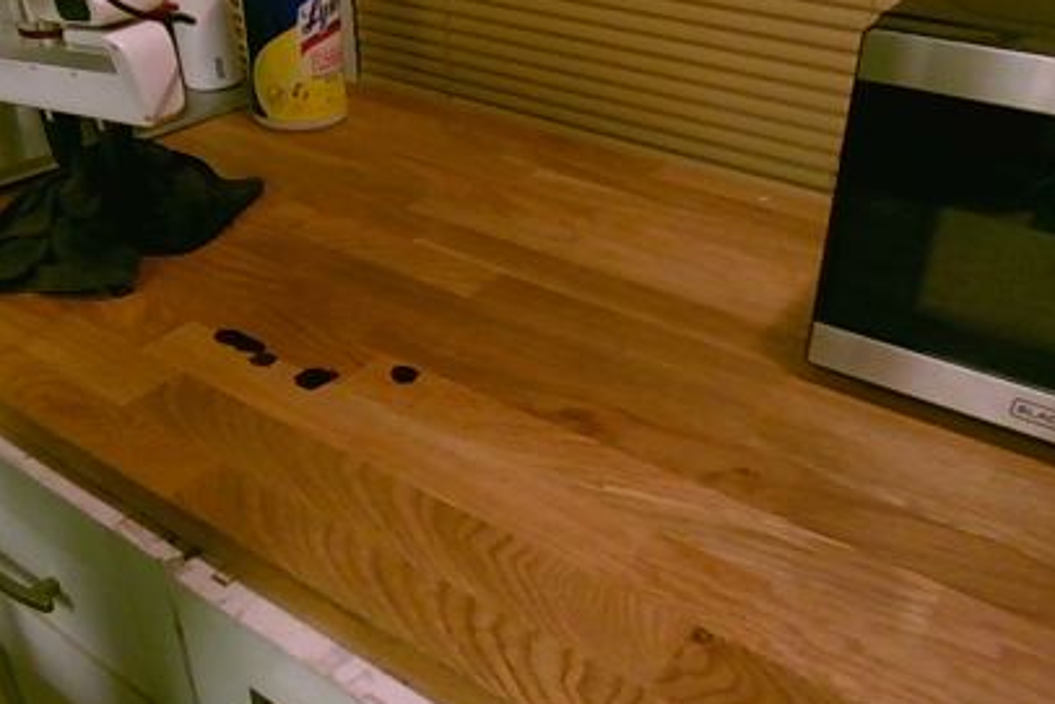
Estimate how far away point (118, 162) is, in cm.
83.3
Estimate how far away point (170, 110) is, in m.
0.782
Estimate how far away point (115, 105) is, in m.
0.781
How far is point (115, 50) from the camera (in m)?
0.744
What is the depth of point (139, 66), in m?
0.751
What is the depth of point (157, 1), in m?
0.767
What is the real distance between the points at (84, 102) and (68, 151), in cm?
6.8
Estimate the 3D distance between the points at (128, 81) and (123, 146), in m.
0.086
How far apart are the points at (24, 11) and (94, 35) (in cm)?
5.6
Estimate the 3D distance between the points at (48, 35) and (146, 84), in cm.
8.8
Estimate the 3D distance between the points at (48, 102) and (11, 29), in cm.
5.9
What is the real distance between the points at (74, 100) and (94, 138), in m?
0.035
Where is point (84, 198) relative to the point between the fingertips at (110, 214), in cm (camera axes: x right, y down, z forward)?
-2.0, -1.3, -0.6
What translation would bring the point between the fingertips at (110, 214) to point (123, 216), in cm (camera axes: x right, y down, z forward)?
1.7, 0.4, -1.7
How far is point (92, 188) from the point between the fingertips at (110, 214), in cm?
2.7
